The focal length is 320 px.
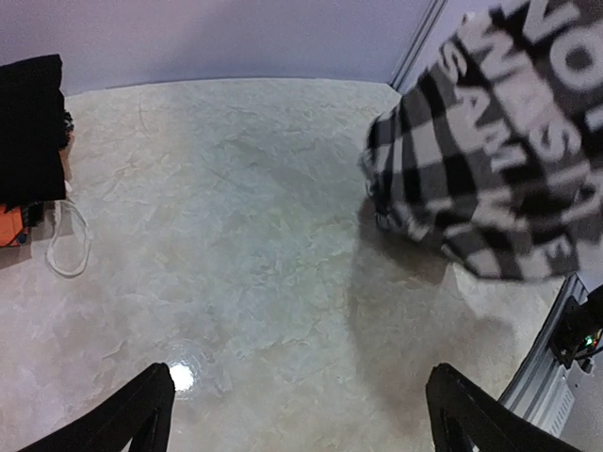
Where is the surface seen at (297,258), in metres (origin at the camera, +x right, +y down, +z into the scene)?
(-0.002, 0.043, 0.365)

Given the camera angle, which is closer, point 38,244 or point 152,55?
point 38,244

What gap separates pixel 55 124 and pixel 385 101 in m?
0.711

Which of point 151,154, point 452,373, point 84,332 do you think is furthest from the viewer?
point 151,154

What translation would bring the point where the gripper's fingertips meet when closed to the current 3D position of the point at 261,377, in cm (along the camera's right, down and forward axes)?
(-3.5, 8.9, 17.4)

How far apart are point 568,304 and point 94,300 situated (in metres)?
0.776

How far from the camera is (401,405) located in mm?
284

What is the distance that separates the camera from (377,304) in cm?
35.7

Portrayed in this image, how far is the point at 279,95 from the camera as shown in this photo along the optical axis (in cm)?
59.3

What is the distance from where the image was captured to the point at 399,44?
769 mm

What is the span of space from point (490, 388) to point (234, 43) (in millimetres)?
707

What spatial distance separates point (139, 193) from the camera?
1.149 feet

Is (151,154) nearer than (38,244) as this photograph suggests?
No

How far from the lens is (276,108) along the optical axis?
55.8cm

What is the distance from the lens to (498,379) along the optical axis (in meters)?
0.333

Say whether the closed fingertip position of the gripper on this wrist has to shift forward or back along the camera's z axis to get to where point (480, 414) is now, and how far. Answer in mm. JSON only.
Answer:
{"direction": "back", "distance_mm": 32}

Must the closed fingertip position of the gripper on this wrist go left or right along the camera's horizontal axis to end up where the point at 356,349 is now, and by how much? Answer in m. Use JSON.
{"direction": "right", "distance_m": 0.059}

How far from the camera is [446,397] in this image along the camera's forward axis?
79 millimetres

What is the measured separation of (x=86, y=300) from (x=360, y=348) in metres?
0.280

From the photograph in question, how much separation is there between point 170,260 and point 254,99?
14.42 inches

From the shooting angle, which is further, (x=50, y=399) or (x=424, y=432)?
(x=424, y=432)

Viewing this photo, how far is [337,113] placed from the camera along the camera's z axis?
62.0cm

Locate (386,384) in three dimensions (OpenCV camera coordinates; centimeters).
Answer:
(9.1, 17.0, 29.5)

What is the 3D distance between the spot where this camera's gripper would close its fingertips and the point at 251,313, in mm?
222

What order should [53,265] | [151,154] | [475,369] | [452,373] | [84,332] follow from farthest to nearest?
1. [151,154]
2. [475,369]
3. [53,265]
4. [84,332]
5. [452,373]

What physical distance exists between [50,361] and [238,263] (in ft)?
0.716

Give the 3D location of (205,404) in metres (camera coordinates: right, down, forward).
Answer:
(-0.080, 0.157, 0.235)
